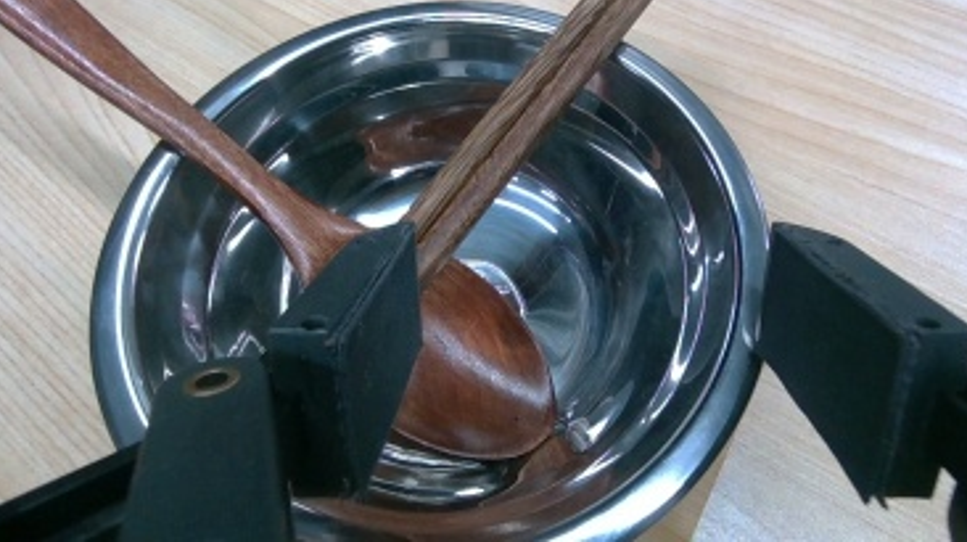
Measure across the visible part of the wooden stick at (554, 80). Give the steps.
True span ≈ 1.2 cm
Opposite edges: (533, 63), (572, 95)
Apparent span = √((572 - 533)² + (95 - 63)²) = 50 px
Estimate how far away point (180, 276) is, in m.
0.117
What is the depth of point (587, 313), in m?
0.154
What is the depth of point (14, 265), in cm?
16.7
